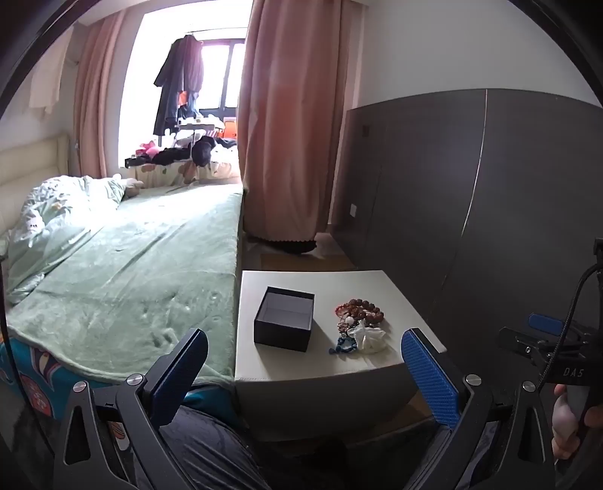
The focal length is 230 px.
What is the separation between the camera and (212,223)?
3.181 ft

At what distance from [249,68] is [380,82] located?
965 millimetres

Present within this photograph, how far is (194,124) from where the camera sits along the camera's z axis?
5.165 ft

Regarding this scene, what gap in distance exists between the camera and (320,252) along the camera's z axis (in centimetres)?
183.6

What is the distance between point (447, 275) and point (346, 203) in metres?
1.179

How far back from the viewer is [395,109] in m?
1.059

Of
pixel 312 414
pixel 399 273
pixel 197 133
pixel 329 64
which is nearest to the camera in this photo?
pixel 312 414

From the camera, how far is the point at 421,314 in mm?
967

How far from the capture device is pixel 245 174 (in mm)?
1563

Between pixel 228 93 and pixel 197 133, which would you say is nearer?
pixel 197 133

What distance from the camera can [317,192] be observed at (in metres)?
1.701

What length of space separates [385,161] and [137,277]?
1.359m

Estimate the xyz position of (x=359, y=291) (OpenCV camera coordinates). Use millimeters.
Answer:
(154, 80, 618)

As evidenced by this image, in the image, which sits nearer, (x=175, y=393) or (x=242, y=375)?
(x=175, y=393)

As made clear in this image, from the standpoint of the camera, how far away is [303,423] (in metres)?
0.448

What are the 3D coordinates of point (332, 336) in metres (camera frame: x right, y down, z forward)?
(0.061, 0.153, 0.463)

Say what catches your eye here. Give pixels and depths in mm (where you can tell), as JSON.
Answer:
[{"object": "brown bead bracelet", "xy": [361, 309]}, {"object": "small white table", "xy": [362, 290], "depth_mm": 623}, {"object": "green blanket", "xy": [132, 264], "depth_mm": 595}, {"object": "dark wardrobe", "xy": [490, 207], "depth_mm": 590}]

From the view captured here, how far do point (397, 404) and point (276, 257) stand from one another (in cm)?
133.9
